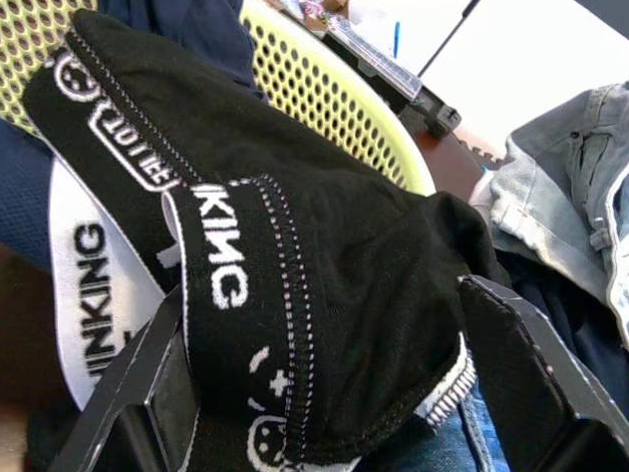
Input: How far into the scene is the spot at x=556, y=183, counting from the camera (meters)? Tell me briefly.
Output: It's roughly 0.345 m from the lens.
Input: Any black waistband in view?
Output: Yes
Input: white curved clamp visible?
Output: No
